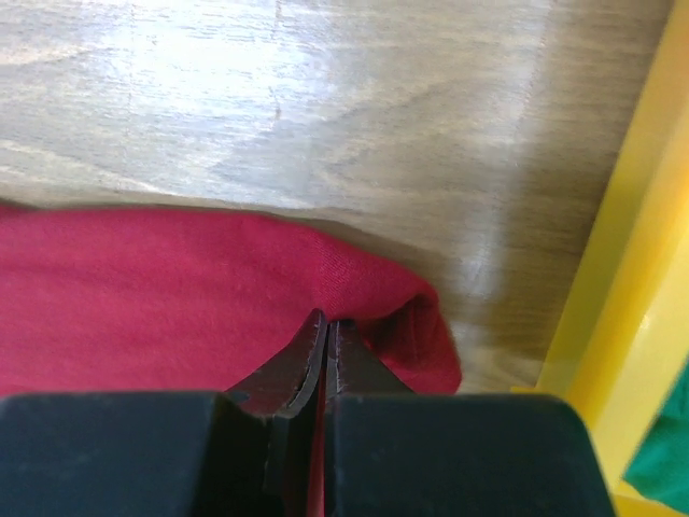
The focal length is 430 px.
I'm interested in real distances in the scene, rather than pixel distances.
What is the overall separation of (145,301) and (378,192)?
101mm

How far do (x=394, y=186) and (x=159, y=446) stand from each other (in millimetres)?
112

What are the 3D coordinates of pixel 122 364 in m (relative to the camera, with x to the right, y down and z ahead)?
(-0.096, 0.044, 0.181)

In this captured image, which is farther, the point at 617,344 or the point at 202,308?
the point at 202,308

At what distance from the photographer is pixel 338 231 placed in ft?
0.47

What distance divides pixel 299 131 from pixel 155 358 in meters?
0.11

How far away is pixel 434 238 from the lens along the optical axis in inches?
5.39

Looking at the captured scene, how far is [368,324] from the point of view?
147 mm

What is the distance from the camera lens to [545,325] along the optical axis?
142 mm

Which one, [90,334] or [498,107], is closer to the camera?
[498,107]

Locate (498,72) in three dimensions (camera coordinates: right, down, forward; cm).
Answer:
(4.1, -5.1, 11.4)

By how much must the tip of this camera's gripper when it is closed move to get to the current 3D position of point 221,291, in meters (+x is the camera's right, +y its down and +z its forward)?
(-0.041, -0.008, 0.008)

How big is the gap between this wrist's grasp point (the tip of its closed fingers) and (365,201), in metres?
0.04

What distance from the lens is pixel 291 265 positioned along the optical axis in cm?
14.8

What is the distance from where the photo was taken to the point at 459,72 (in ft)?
0.38

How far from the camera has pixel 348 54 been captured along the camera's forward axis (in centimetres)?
11.9

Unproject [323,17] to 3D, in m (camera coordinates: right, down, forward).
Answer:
(-0.006, -0.067, 0.117)

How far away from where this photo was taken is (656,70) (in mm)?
104

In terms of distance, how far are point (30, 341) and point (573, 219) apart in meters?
0.22

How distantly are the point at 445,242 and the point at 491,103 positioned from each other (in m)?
0.04

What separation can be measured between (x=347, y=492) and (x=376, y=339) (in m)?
0.12

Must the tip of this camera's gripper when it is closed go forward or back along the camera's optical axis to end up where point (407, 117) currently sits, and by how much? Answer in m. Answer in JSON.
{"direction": "back", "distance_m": 0.026}

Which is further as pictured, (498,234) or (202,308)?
(202,308)

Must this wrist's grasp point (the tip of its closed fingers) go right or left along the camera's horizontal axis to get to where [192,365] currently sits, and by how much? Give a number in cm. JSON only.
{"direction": "left", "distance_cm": 5.8}

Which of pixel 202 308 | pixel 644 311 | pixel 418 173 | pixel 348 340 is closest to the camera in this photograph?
pixel 644 311

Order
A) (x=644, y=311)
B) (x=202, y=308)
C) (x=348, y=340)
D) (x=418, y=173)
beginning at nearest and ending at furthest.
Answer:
(x=644, y=311) → (x=348, y=340) → (x=418, y=173) → (x=202, y=308)

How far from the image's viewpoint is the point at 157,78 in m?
0.13
